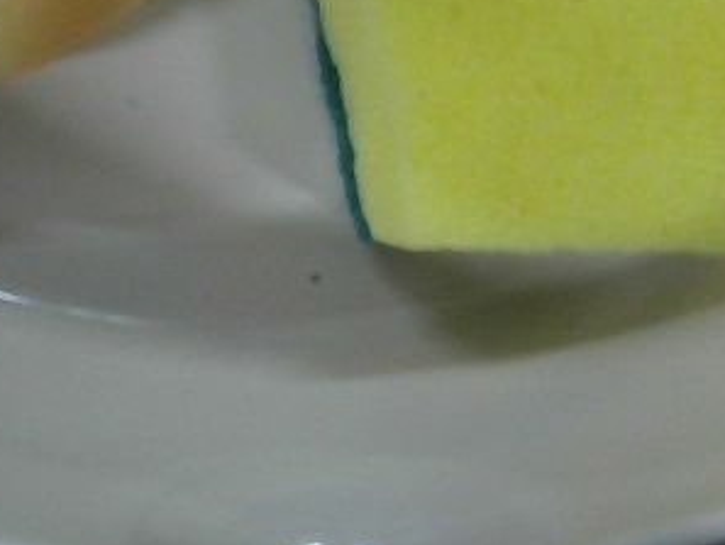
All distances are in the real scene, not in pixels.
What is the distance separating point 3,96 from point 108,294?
0.032m

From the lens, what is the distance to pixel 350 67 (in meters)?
0.145

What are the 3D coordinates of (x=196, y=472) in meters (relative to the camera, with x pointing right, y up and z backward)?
(-0.021, -0.025, -0.140)

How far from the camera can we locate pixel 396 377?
6.29 inches

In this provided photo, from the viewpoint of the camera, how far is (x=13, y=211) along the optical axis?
158mm

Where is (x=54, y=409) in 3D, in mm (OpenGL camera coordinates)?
(-41, -18, -147)

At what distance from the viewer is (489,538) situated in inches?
5.10

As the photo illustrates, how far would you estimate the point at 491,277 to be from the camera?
0.560ft

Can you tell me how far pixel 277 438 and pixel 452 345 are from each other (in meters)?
0.033

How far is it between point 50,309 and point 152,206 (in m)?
0.021

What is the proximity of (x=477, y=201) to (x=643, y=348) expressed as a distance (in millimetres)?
40

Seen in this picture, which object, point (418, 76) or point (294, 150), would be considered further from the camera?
point (294, 150)

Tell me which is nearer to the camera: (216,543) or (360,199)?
(216,543)

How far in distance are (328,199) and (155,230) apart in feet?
0.084

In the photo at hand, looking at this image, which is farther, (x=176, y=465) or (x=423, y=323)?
(x=423, y=323)

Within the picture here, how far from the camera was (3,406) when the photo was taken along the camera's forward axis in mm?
144

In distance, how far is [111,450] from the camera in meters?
0.143

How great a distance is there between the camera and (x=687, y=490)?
144 millimetres

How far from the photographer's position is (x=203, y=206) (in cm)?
16.2

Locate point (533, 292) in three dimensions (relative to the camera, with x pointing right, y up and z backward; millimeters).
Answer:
(25, -3, -172)
